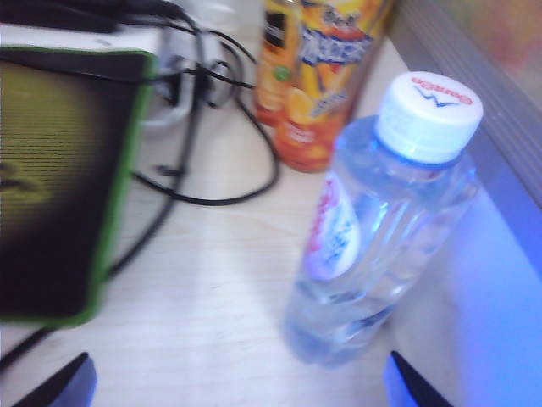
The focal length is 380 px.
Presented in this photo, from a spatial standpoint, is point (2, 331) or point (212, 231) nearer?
point (2, 331)

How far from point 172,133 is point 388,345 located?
0.272 m

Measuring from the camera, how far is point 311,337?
22.3 centimetres

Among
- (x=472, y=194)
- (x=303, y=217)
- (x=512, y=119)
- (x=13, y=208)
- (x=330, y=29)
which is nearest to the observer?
(x=472, y=194)

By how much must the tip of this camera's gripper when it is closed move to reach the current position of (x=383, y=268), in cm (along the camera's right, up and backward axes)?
(5.4, 1.0, -6.6)

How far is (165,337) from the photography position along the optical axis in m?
0.245

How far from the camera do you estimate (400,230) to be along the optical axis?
5.66 inches

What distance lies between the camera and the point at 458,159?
0.142m

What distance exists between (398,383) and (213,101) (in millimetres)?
388

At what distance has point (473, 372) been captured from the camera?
184 millimetres

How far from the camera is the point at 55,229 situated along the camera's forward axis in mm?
211

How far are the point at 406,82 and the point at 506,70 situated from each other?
83mm

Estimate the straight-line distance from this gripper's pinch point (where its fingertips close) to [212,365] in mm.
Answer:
157

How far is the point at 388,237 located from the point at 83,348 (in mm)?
196

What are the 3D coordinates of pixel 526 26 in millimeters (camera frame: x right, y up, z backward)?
(118, 82, -181)

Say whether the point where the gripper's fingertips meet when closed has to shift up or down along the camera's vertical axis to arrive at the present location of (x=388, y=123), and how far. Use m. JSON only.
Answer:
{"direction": "up", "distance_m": 0.065}

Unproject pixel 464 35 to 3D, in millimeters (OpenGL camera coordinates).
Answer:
(103, 91, -212)

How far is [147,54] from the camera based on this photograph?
346 millimetres

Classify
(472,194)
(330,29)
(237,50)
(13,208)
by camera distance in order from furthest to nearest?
(237,50) > (330,29) > (13,208) > (472,194)

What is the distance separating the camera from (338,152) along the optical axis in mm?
152

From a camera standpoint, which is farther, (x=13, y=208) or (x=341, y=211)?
(x=13, y=208)

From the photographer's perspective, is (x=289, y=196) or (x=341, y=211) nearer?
(x=341, y=211)

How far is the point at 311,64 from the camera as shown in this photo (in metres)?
0.295

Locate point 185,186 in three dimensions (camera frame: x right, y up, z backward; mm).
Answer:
(-80, 13, -337)

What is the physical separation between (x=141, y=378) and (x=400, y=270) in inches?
6.44

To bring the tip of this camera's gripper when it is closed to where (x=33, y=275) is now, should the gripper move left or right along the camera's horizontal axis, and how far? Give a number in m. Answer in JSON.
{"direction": "left", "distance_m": 0.111}
